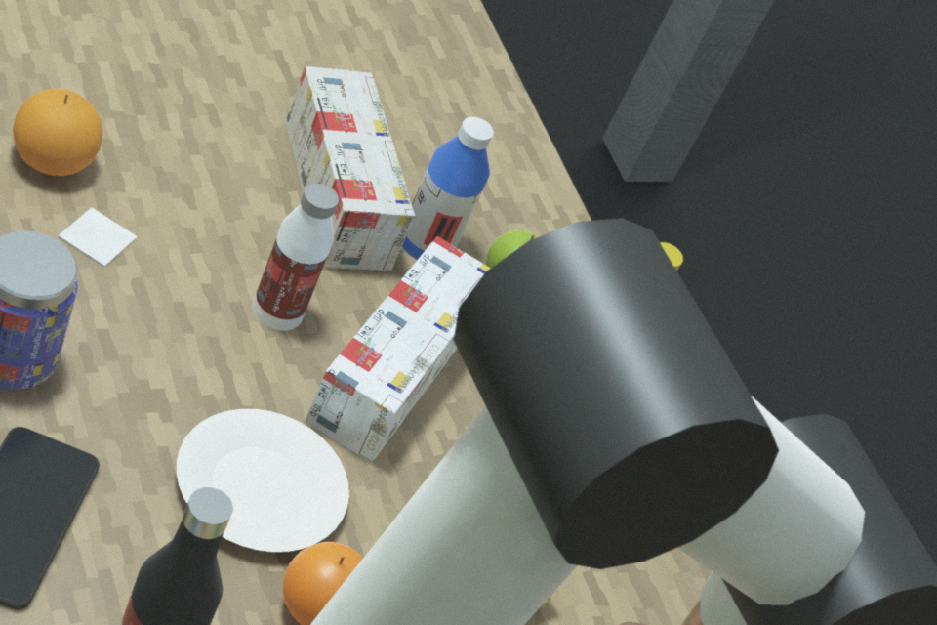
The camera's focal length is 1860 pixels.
What is the distance between the camera and the plate located at (266, 478) (feet)? No need to be exact. Number only.
5
The bottle located at (184, 568): more than 2 feet from the lens or not? Reply YES or NO.
YES
which is nearer, point (427, 139) or point (518, 348)
point (518, 348)
I'd like to know the distance between point (21, 177) and the bottle located at (184, 568). Measure in feet. No need to be exact. Number only.
2
Could you estimate how far point (612, 226) is from the camera (feet)? No need to be exact. Number only.
3
what depth is point (21, 177) at
Measure in feet. No need to be exact. Number only.
6
Where along the depth axis is point (93, 114), counting from the camera (feet)? No need to be exact. Number only.
6
From the camera, how far is point (460, 252) (feet)? No need to be exact. Number only.
6
